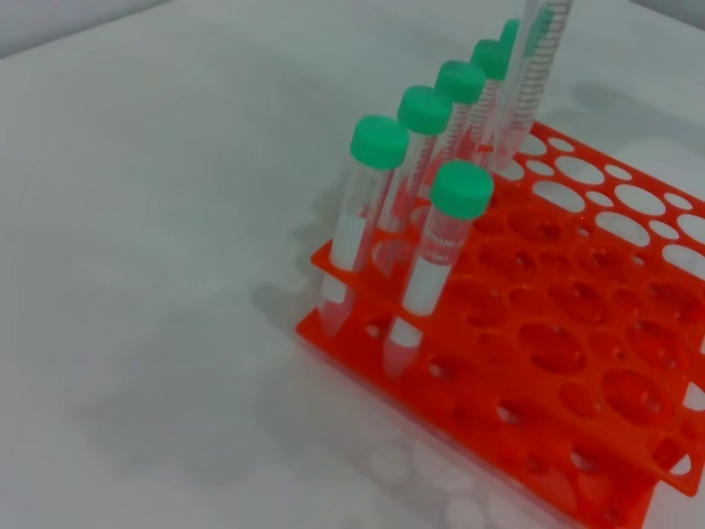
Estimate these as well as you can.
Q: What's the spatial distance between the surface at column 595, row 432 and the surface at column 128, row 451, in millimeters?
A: 176 mm
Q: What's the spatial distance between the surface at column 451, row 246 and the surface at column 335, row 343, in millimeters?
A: 90 mm
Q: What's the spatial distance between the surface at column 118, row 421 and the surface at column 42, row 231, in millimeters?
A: 118 mm
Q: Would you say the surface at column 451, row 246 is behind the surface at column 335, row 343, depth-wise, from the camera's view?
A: nope
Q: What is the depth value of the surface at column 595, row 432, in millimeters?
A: 246 mm
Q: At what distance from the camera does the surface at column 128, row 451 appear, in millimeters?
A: 262 mm
